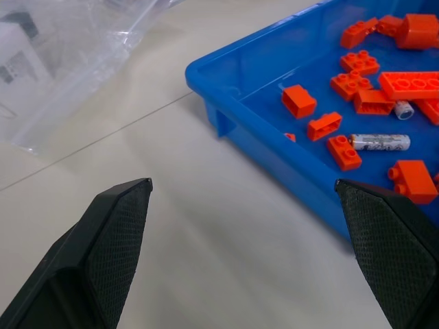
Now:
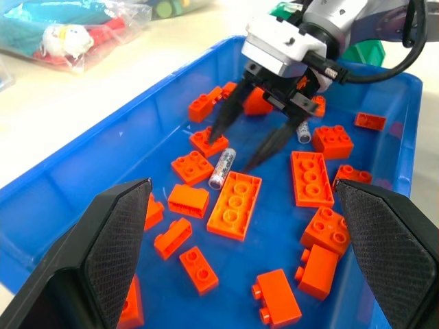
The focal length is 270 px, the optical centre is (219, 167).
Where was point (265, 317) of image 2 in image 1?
[401, 188]
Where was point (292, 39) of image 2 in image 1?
out of view
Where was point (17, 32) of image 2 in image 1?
out of view
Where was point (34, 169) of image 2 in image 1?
[231, 46]
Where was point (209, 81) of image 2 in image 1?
[365, 12]
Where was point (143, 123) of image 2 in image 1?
[306, 35]
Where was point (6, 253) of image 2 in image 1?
[217, 92]
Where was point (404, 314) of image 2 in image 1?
on the gripper
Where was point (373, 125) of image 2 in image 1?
out of view
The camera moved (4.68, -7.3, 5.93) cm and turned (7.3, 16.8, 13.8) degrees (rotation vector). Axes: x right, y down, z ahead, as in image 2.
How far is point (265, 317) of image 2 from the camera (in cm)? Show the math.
Match in image 1: (401, 188)
Lens distortion: small
Without the rotation = (401, 188) rotated by (-7.3, -16.8, -13.8) degrees = (308, 188)
Shift in y = 188 - 317 = -129 px
Pixels from centre = 188 - 167 = 21 px
Depth = (focal length × move down - pixels from centre × move ahead) / shift = (270 × (-7.3) - 21 × 5.93) / (-129) = (-1971 - 124.53) / (-129) = -2095.53 / (-129) = 16.2 cm
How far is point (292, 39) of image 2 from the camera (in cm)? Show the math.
Match in image 1: out of view, so can't triangulate
Estimated depth ≈ 18.1 cm
